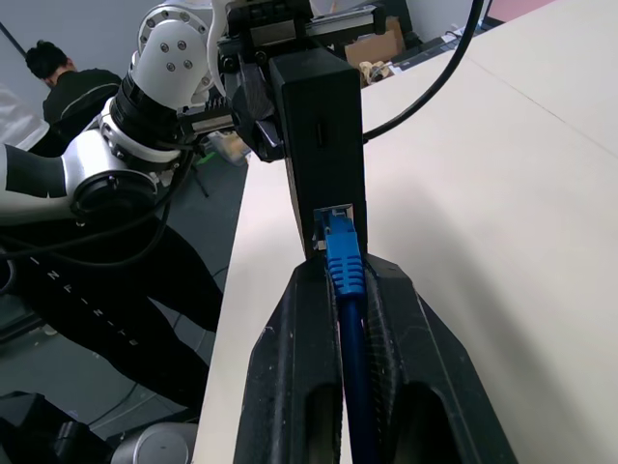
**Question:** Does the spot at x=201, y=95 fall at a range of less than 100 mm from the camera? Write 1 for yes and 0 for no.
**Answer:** 0

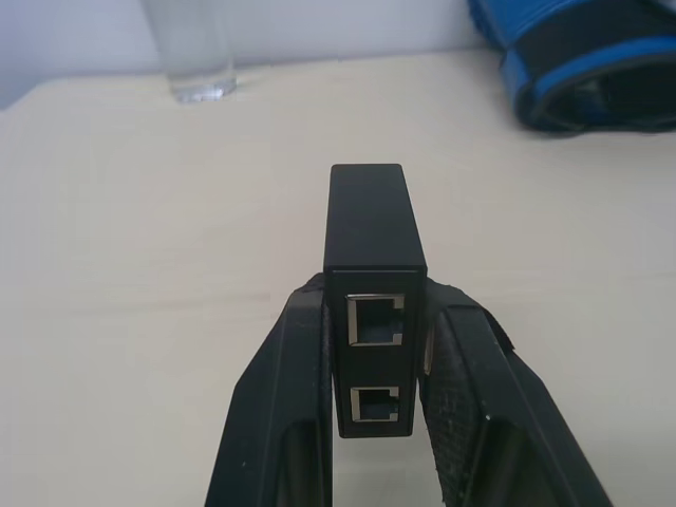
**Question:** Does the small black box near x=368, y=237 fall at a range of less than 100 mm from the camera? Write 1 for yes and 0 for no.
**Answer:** 1

